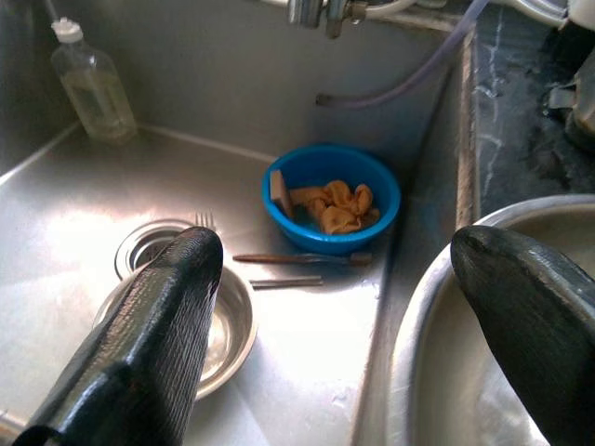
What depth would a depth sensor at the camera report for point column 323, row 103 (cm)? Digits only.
46.4
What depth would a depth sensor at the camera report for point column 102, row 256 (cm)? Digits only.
44.4
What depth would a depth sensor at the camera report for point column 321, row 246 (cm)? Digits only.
42.7
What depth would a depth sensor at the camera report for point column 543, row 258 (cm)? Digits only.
7.2
